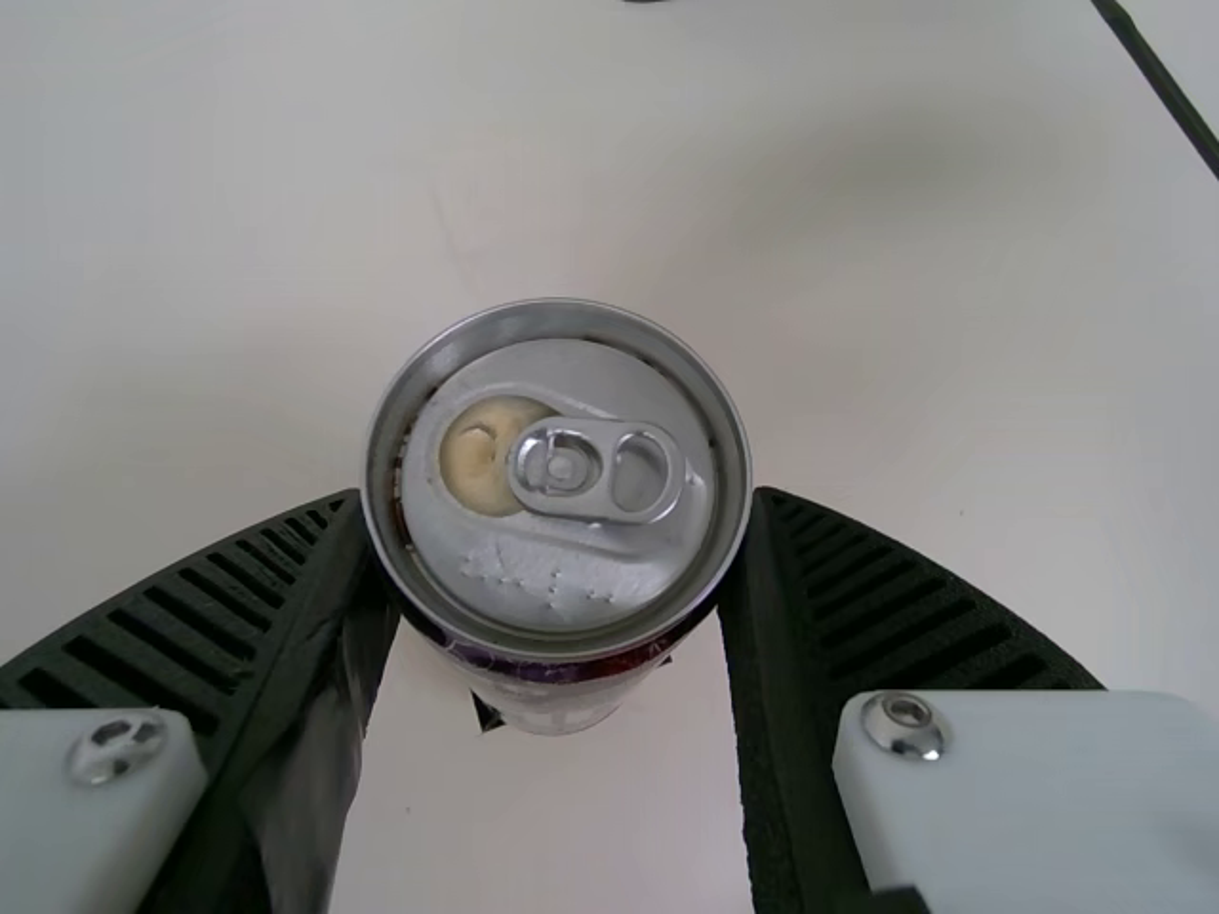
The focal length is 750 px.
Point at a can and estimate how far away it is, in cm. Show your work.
Pixel: (557, 484)
Opposite edges: (417, 629), (693, 352)
Size in pixels = sqrt((693 - 417)^2 + (629 - 352)^2) = 391 px
True size: about 6.0 cm
Depth = focal length * true size / size in pixels = 750 * 6.0 / 391 = 11.5 cm
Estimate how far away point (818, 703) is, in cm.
8.0
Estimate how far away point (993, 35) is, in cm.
41.8
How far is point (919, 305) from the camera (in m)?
0.344
